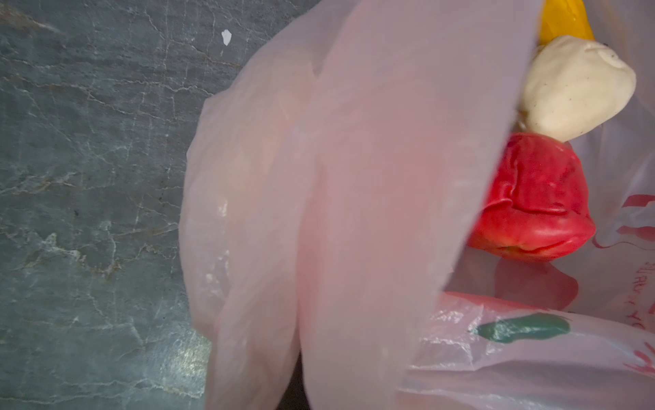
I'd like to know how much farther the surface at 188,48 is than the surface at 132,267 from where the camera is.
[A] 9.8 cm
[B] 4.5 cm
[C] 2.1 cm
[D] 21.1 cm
C
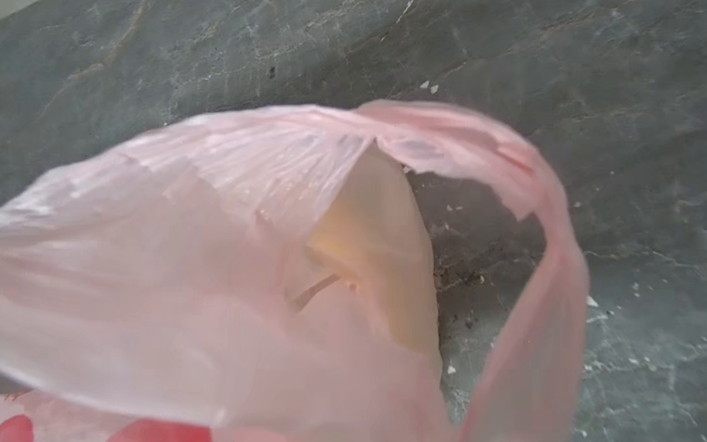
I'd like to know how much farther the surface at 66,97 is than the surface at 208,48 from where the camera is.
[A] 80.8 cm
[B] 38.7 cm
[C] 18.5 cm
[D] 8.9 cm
D
